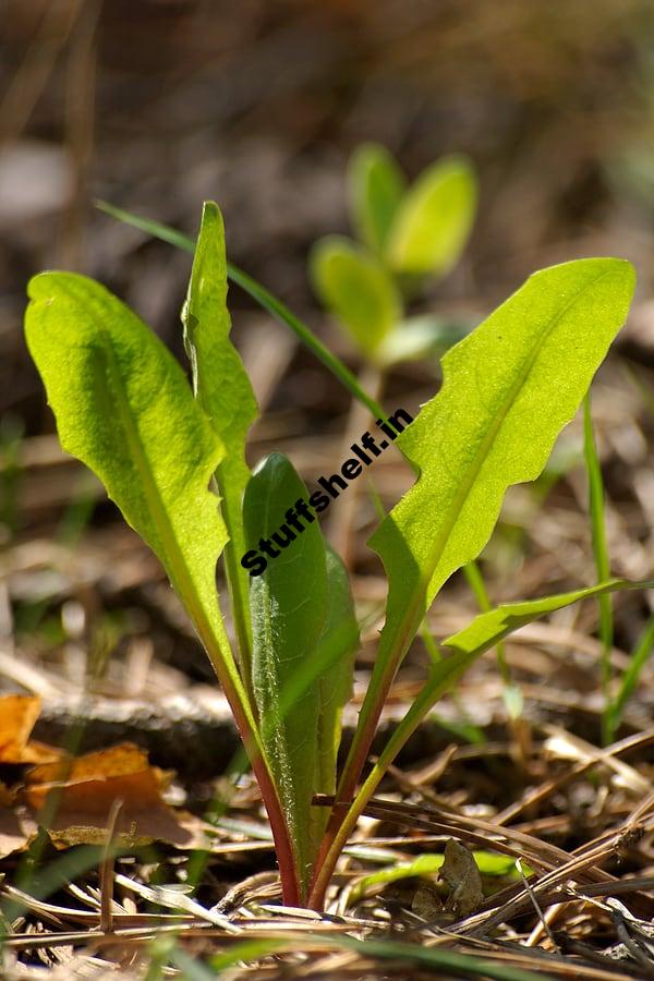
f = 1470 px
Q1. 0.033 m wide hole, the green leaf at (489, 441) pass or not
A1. yes

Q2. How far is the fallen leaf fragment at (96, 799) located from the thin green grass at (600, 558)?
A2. 0.090 m

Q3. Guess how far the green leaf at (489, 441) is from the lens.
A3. 0.209 m

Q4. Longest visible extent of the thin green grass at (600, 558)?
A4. 0.058 m

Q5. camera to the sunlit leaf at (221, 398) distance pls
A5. 0.215 m

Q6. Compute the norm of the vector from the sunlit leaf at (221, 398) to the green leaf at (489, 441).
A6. 0.040 m

